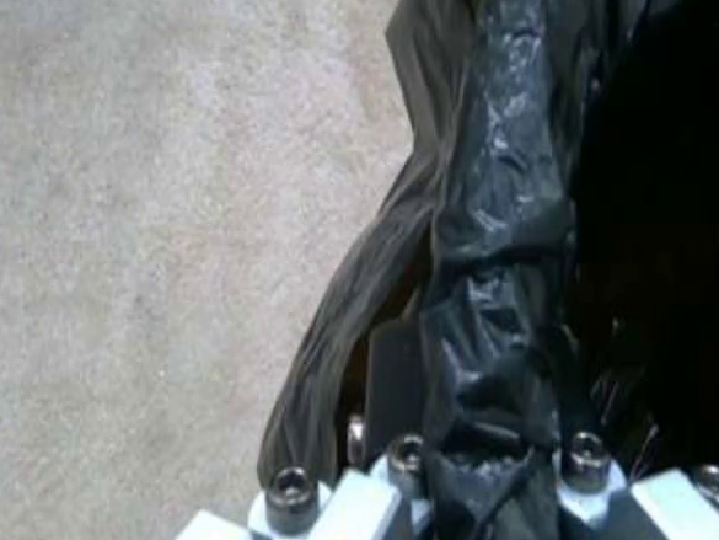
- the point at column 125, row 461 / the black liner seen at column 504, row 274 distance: 0.45 m
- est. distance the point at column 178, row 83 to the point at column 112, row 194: 0.11 m
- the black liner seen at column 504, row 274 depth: 0.10 m
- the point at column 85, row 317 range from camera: 0.52 m
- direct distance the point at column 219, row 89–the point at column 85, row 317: 0.21 m
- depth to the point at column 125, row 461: 0.48 m
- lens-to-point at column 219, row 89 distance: 0.61 m
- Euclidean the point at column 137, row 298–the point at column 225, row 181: 0.11 m
